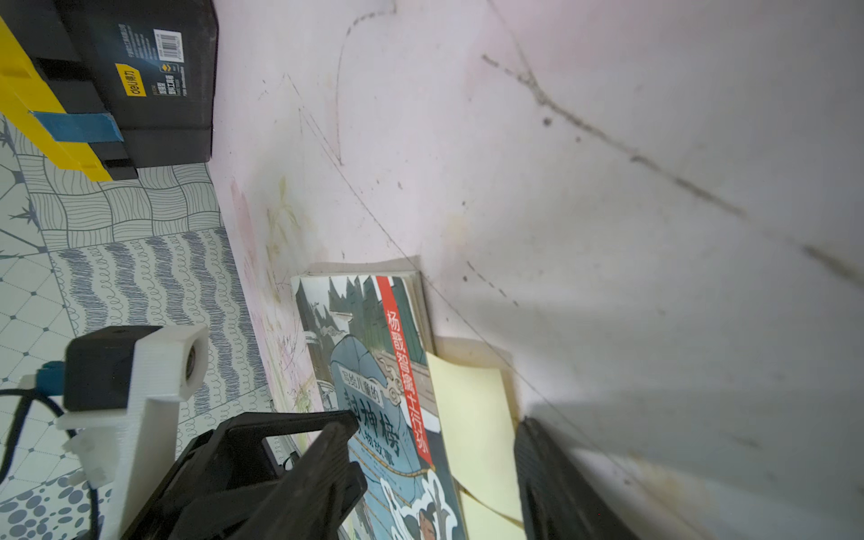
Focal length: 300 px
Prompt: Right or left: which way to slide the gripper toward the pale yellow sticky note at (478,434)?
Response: Right, that's it.

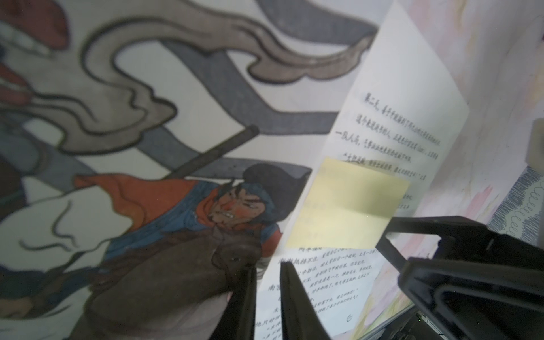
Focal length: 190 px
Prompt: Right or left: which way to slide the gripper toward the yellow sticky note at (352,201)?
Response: Right, that's it.

